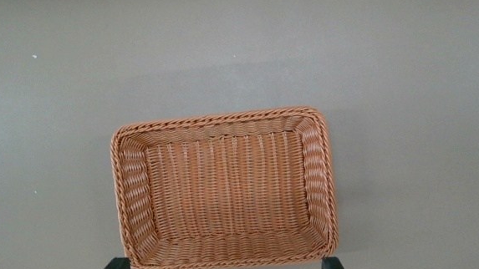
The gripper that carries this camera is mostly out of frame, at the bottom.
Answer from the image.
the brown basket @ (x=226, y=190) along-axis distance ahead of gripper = 0.38 metres
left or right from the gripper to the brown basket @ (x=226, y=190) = Left
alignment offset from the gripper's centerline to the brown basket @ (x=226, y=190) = 0.03 metres left; 0.05 metres down
